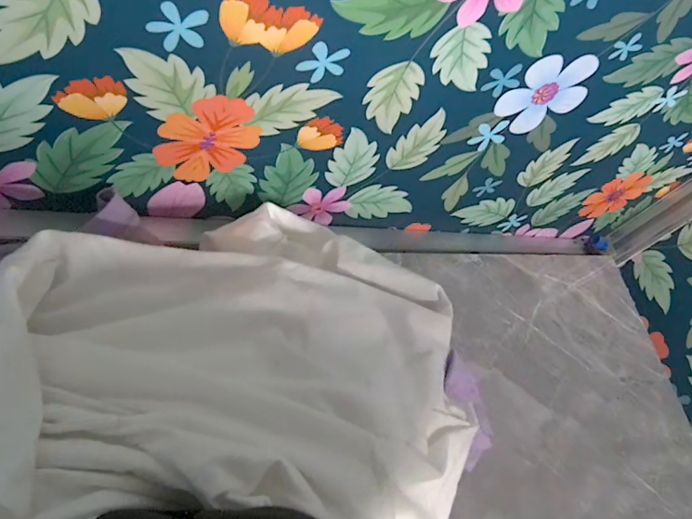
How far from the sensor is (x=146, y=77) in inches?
14.61

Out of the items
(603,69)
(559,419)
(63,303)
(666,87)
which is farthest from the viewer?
(559,419)

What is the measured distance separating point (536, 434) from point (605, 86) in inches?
11.64

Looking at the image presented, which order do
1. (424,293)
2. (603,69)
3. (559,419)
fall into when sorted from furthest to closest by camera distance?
(559,419), (603,69), (424,293)

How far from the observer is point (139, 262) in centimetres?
36.2

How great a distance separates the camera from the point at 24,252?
0.333m

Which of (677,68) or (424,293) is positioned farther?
(677,68)

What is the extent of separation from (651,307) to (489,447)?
40.2 cm

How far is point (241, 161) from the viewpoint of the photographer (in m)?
0.460

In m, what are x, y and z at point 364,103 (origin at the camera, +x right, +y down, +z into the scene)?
(0.014, -0.106, 0.444)

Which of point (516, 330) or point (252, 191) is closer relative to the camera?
point (252, 191)

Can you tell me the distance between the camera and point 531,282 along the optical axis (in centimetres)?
66.6

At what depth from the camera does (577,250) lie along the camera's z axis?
0.776 m

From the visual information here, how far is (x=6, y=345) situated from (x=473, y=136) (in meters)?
0.368

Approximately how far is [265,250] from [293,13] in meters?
0.156

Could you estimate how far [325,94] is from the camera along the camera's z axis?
42.5 cm

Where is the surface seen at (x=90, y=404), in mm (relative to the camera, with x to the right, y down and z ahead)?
(-126, 67, 322)

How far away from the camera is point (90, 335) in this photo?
335 mm

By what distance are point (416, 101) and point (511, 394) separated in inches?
10.75

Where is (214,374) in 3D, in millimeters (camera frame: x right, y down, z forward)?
(-69, 56, 339)

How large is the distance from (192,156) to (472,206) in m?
0.303

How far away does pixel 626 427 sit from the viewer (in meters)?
0.635

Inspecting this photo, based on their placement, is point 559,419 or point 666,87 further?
point 559,419
